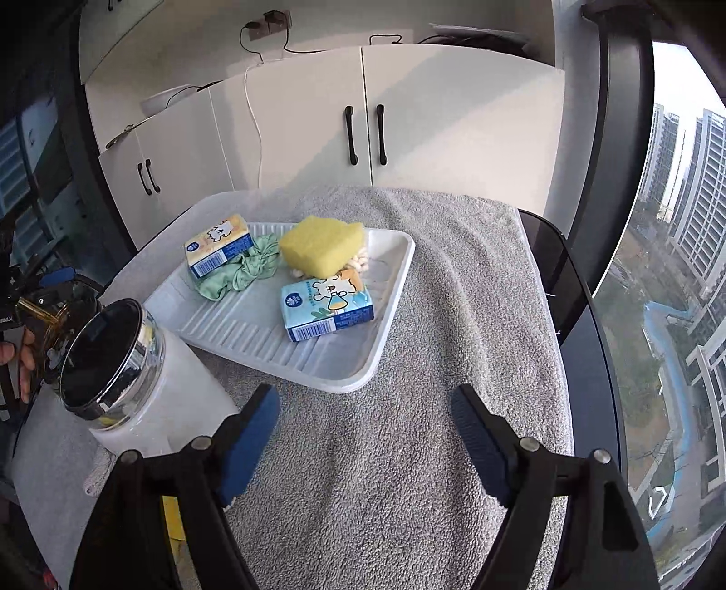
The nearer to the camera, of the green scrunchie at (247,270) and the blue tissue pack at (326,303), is the blue tissue pack.
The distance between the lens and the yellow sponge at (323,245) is 9.5 in.
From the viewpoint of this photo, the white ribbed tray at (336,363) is 8.6 in away.
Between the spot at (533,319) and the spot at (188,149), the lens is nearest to the spot at (533,319).
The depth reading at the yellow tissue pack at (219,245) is 9.9 in.
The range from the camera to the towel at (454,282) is 10.3 in.
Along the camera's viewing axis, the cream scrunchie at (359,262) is 10.6 in out.
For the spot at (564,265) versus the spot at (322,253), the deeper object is the spot at (564,265).
